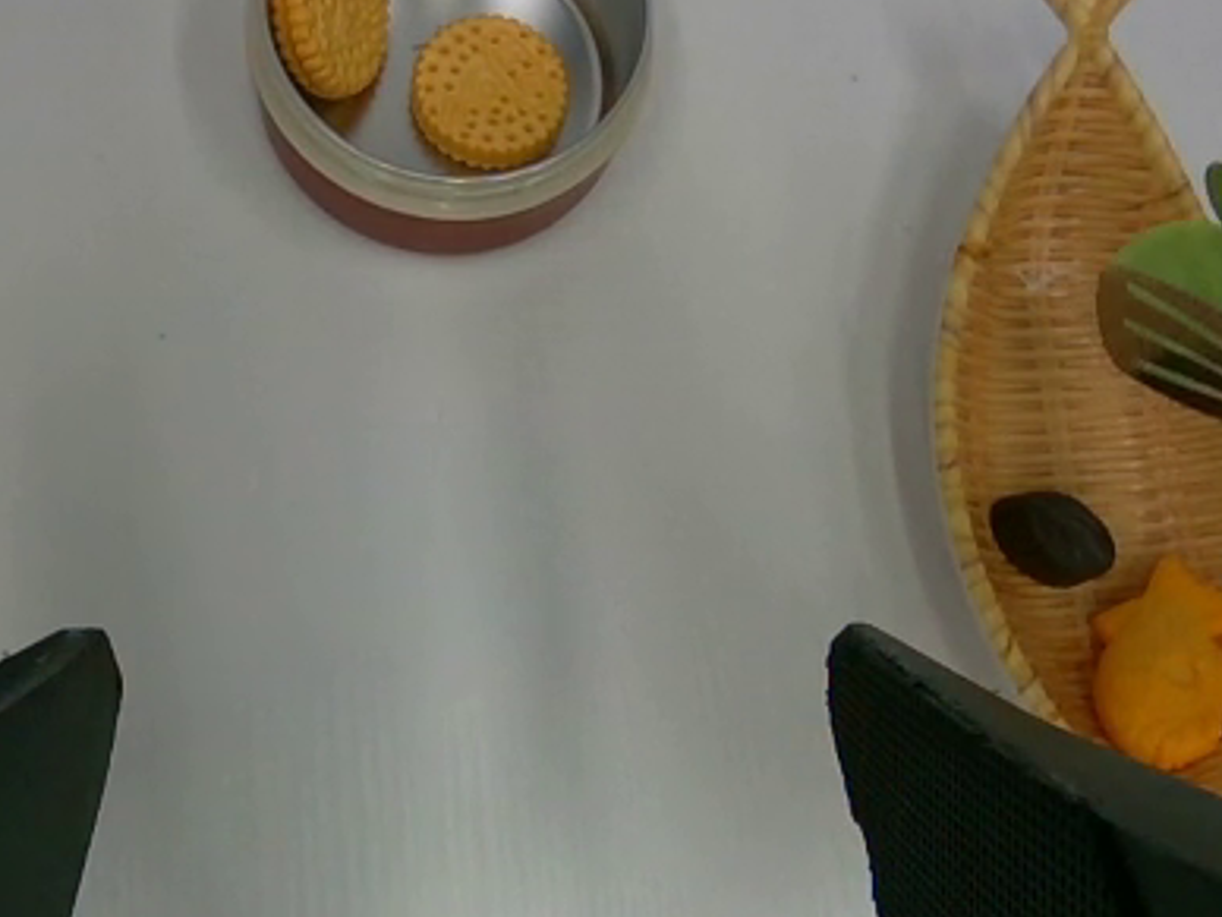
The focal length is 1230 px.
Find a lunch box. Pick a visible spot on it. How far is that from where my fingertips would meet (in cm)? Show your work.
Where the fingertips would meet: pixel (461, 658), depth ~ 14.9 cm
Lunch box: pixel (439, 209), depth ~ 34.3 cm
Forward = object depth - fingertip depth = 34.3 - 14.9 = 19.4 cm
Right of the fingertips ~ -0.5 cm
Down from the fingertips ~ -10.0 cm
Total distance = sqrt(forward**2 + right**2 + down**2) = sqrt(19.4**2 + (-0.5)**2 + (-10.0)**2) = 21.8 cm
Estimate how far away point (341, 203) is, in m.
0.359
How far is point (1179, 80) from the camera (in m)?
0.416
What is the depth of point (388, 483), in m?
0.366
